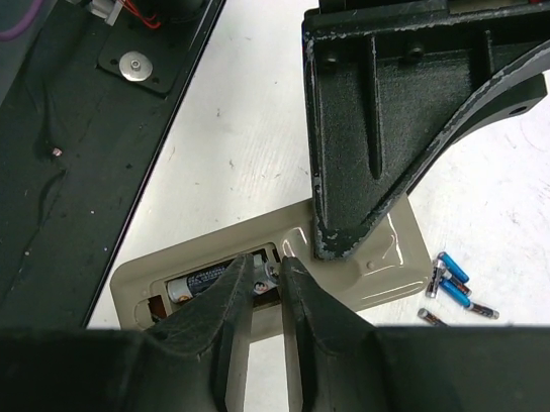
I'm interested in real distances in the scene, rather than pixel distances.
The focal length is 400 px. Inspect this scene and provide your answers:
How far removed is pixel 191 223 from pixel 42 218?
0.126 meters

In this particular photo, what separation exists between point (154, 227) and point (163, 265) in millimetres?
214

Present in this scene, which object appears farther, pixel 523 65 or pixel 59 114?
pixel 59 114

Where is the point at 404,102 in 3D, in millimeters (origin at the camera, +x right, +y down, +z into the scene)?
(46, -37, 141)

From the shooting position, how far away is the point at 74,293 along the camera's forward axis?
0.336 meters

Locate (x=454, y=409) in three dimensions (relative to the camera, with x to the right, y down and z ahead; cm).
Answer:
(1.4, 1.6, 3.0)

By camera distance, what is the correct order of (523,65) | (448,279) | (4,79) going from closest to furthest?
1. (523,65)
2. (4,79)
3. (448,279)

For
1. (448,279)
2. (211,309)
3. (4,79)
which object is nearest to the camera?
(211,309)

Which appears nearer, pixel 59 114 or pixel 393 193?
pixel 393 193

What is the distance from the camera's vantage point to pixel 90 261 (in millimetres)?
345

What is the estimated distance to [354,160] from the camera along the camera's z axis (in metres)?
0.143

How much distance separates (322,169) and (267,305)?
0.188ft

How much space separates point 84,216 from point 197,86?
0.165 meters

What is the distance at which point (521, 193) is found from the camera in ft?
1.633

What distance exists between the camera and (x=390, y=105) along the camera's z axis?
142 mm

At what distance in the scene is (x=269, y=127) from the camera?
41.3cm

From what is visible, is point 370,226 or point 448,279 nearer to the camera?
point 370,226

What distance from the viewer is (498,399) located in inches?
1.19

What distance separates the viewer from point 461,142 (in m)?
0.483

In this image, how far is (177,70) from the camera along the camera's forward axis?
0.388m

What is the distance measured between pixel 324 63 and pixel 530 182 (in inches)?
18.73

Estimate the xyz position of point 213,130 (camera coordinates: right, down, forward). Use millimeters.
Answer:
(-60, -74, 396)

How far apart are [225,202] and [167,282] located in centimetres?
23.1
